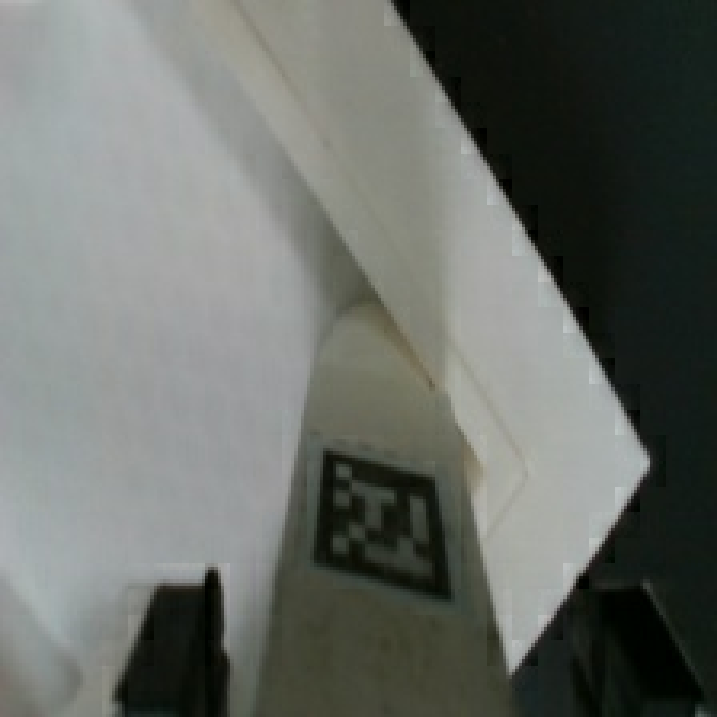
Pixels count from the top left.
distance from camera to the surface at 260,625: 6.4in
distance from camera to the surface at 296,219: 5.4in
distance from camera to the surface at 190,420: 5.9in
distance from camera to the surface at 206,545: 6.2in
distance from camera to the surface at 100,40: 5.2in
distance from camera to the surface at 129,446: 6.0in
